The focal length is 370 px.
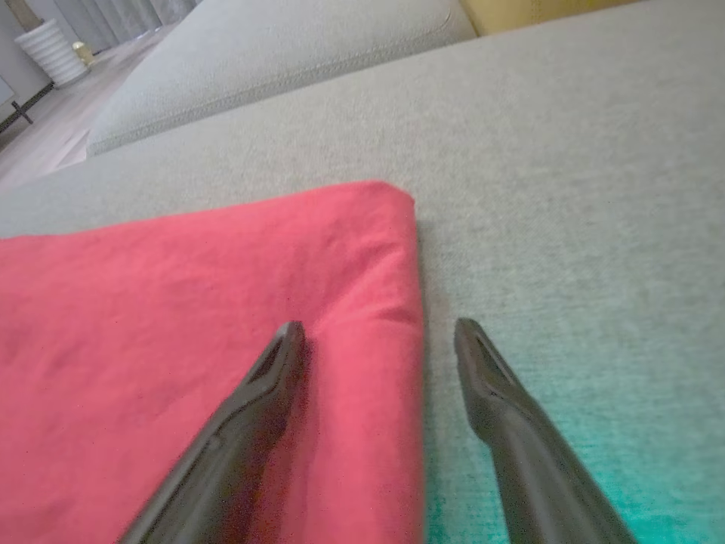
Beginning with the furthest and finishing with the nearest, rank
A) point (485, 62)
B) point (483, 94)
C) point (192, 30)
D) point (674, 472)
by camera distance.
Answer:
point (192, 30) → point (485, 62) → point (483, 94) → point (674, 472)

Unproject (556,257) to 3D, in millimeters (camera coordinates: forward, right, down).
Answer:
(115, 61, -5)

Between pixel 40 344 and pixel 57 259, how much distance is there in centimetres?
3.5

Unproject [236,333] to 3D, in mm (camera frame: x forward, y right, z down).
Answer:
(106, -36, 18)

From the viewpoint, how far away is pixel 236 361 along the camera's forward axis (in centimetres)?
10.1

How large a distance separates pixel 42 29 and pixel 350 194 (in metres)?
3.699

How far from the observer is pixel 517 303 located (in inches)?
4.26

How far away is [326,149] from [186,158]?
109 mm

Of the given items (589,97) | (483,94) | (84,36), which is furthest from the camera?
(84,36)

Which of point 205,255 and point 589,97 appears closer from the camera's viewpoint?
point 205,255

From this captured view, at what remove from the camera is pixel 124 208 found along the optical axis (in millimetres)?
220

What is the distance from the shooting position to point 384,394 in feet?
0.274

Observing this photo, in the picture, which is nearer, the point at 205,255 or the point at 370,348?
the point at 370,348

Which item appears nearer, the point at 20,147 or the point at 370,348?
the point at 370,348

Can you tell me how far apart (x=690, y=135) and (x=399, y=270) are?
0.413ft

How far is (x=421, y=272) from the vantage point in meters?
0.125

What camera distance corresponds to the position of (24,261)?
130 mm

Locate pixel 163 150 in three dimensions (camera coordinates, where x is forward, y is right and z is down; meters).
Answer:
(0.276, -0.142, -0.087)

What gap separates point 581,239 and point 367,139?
11.6cm

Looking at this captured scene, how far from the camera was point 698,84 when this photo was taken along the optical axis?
0.157m

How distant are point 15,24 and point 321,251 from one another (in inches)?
154.41

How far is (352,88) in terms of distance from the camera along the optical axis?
10.17 inches

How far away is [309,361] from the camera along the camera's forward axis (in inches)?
4.00
